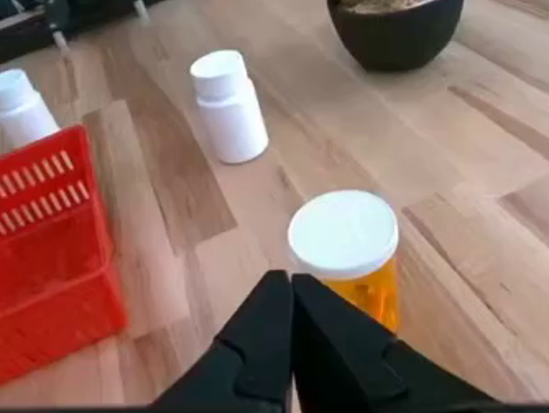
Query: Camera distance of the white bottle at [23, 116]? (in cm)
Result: about 42.9 cm
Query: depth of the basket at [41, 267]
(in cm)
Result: about 34.8 cm
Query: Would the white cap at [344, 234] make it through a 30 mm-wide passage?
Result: no
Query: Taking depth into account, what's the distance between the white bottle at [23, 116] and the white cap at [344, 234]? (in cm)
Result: about 31.6 cm
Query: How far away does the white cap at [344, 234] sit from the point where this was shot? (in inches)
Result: about 8.5 in
